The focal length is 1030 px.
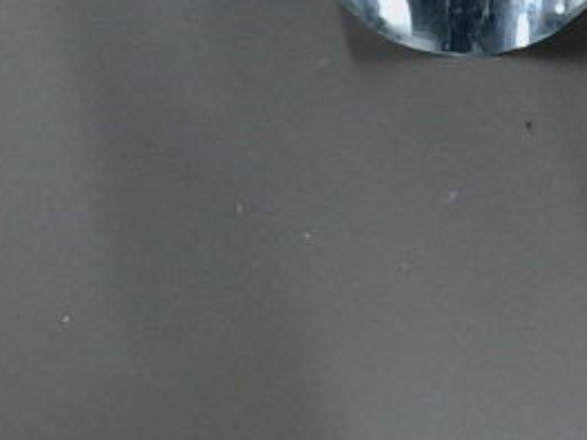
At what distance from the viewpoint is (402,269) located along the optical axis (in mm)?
271

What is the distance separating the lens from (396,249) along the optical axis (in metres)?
0.27

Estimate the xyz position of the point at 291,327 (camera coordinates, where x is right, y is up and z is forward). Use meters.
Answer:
(0.000, -0.028, 0.276)

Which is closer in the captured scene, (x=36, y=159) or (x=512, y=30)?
(x=512, y=30)

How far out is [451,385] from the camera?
0.27 m

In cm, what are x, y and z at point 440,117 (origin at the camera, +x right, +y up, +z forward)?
(3.8, 2.7, 26.9)

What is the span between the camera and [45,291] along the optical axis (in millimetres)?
286

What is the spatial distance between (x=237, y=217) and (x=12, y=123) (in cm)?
6.4

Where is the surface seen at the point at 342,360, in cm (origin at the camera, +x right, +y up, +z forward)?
(1.3, -3.7, 27.4)

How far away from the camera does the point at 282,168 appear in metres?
0.28

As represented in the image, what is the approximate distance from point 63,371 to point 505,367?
11.8cm

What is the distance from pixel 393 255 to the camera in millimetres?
271

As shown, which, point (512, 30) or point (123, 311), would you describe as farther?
point (123, 311)

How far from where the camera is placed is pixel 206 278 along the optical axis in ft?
0.92

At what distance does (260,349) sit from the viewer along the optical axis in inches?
10.92

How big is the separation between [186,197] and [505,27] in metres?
0.09

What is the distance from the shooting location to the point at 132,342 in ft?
0.93

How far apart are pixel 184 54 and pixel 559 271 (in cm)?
11.3

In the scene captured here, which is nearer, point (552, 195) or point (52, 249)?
point (552, 195)

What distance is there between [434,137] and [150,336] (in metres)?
0.09

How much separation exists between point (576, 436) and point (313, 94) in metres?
0.11
